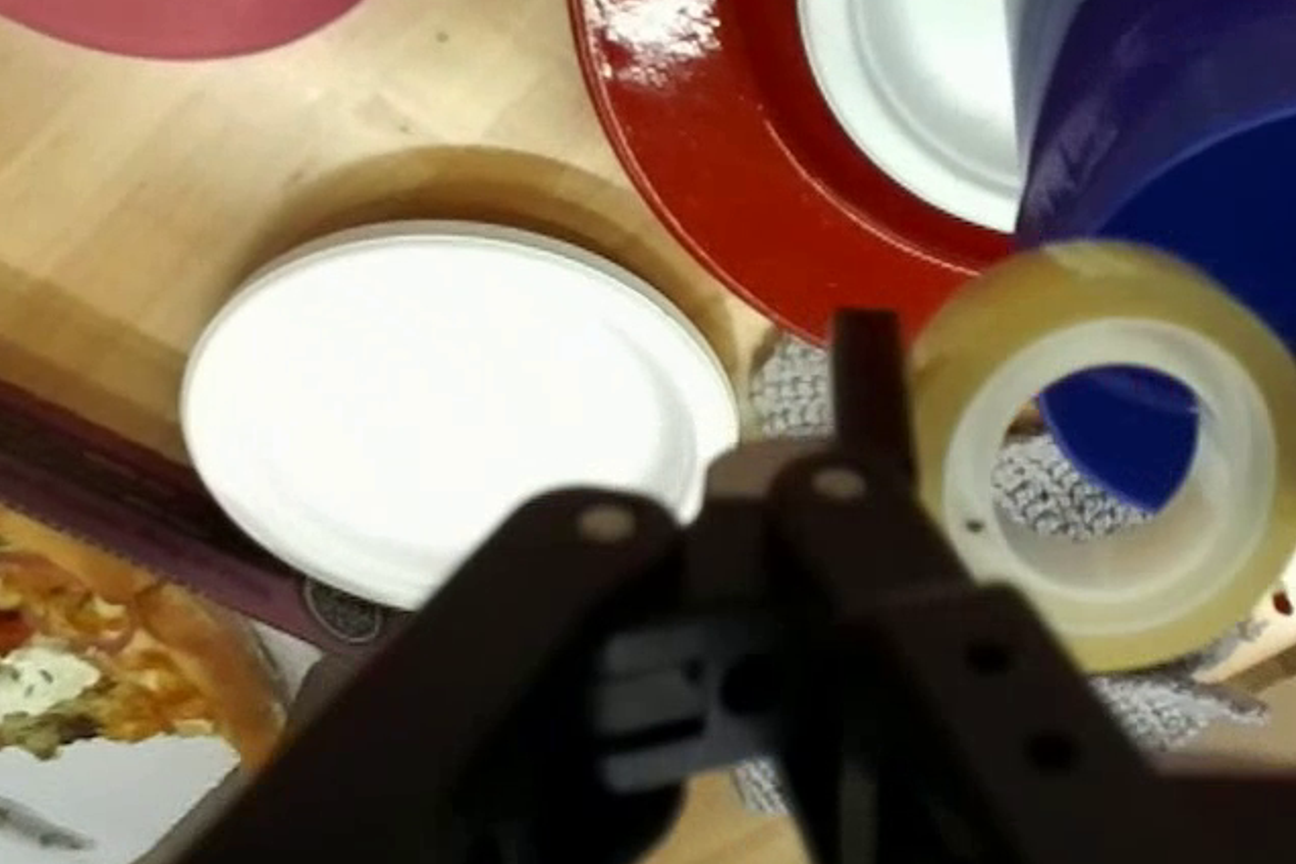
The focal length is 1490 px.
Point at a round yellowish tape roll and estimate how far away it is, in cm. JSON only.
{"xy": [1083, 304], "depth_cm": 15.3}
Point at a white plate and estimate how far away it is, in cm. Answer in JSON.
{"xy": [441, 371], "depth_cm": 42.1}
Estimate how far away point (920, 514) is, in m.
0.122
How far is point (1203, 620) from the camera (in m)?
0.162
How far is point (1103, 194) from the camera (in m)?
0.211
